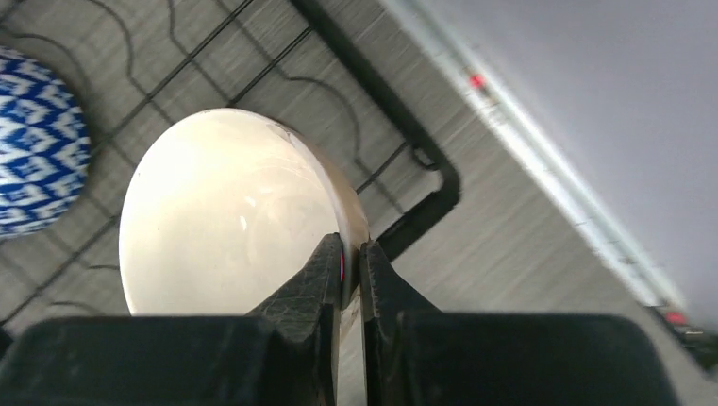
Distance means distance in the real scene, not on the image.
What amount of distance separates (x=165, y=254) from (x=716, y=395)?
1.289 ft

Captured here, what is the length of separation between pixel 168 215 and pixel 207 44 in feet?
0.471

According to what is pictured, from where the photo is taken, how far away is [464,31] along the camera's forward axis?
270 millimetres

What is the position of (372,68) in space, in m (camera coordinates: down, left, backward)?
(-0.088, -0.009, -0.266)

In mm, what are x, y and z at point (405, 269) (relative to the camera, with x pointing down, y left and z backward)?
(46, -32, -286)

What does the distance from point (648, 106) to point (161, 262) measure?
232 mm

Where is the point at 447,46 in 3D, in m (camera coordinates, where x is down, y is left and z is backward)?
(-0.106, -0.060, -0.274)

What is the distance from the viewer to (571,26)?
0.630 ft

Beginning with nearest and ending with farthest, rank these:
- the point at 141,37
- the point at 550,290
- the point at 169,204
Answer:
1. the point at 169,204
2. the point at 141,37
3. the point at 550,290

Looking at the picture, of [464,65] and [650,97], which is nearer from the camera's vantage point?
[650,97]

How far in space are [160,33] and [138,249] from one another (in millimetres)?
164

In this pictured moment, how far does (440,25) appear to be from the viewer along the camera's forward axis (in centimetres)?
27.4

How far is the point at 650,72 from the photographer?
0.174m

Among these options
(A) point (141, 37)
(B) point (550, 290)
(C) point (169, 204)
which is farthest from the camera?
(B) point (550, 290)

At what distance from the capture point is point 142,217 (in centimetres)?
16.3

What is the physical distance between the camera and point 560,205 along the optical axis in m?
0.281

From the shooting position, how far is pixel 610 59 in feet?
0.615

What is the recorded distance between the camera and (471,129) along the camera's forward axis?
0.901 feet

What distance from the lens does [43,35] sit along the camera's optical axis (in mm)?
255

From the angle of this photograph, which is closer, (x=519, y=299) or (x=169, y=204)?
(x=169, y=204)

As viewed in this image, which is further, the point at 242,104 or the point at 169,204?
the point at 242,104

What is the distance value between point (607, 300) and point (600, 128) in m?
0.131

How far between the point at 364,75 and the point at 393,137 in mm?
45
